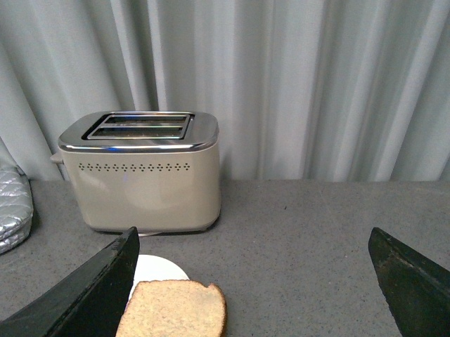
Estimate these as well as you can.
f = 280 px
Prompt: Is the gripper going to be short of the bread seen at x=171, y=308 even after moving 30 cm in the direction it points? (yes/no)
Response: no

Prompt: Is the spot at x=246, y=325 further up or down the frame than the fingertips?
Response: down

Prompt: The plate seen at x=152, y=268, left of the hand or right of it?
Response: left

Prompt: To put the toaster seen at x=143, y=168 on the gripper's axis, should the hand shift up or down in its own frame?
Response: down

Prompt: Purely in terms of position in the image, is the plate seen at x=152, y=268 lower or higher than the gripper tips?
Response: lower

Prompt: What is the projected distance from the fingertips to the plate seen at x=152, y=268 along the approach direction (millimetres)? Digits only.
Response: 223

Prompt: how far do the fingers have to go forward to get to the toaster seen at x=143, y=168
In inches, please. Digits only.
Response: 11.6

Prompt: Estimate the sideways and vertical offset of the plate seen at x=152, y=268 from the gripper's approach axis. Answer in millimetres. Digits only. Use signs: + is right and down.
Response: [-122, 276]

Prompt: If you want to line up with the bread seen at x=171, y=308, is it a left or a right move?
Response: left

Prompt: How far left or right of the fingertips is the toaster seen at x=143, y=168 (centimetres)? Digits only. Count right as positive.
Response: -13.4

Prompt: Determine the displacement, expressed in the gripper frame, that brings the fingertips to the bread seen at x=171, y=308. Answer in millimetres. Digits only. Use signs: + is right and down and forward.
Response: [-78, 263, 147]

